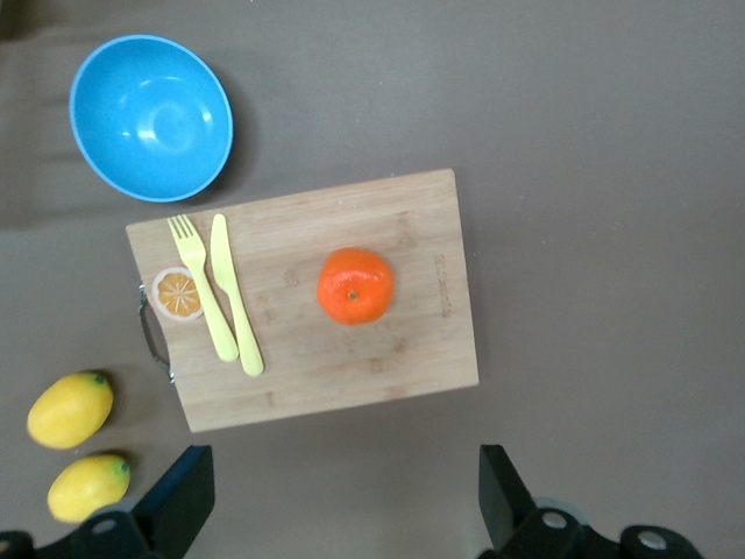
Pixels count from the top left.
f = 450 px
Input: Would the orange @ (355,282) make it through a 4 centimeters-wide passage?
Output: nope
